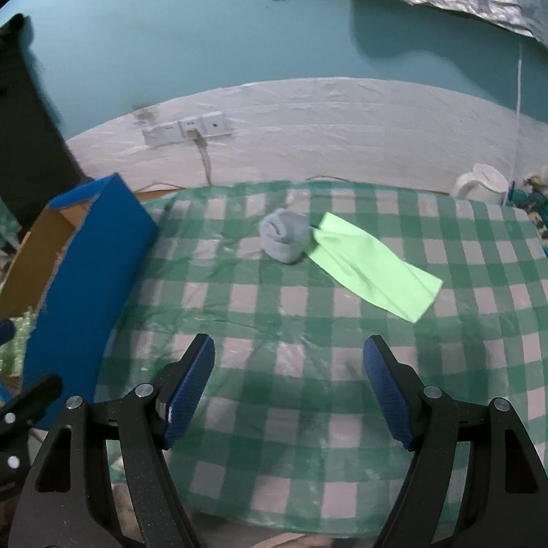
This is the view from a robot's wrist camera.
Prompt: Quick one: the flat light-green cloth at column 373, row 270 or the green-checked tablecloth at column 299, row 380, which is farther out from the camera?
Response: The flat light-green cloth is further.

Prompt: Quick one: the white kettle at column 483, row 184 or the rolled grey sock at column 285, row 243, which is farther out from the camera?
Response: The white kettle is further.

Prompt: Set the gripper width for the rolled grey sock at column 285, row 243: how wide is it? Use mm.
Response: Looks like 62 mm.

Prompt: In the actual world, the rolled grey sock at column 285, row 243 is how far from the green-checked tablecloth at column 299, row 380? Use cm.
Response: That's roughly 14.8 cm.

